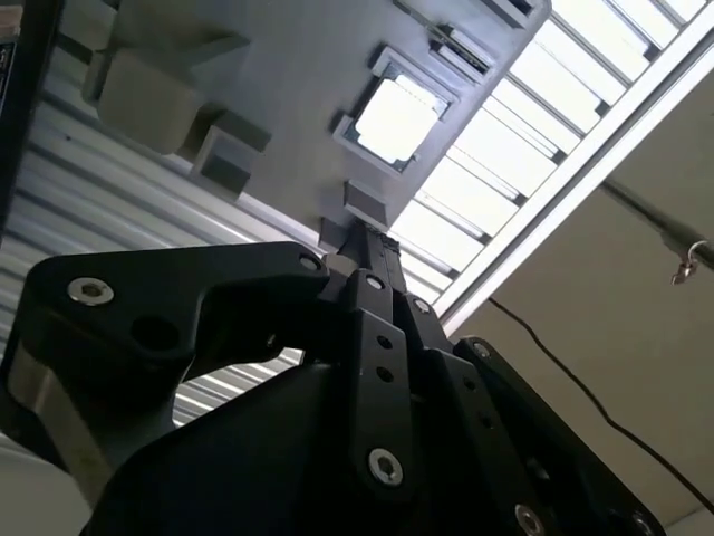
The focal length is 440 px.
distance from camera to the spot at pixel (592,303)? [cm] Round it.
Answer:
Its depth is about 133 cm.
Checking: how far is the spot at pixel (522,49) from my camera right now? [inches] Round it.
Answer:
Maybe 11 in.
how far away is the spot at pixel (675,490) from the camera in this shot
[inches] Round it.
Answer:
77 in from the camera.
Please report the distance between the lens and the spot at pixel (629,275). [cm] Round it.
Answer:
It's about 127 cm away.
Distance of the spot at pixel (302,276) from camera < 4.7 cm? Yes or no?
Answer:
no
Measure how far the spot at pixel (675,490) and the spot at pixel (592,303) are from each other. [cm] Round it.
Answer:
130 cm or so.
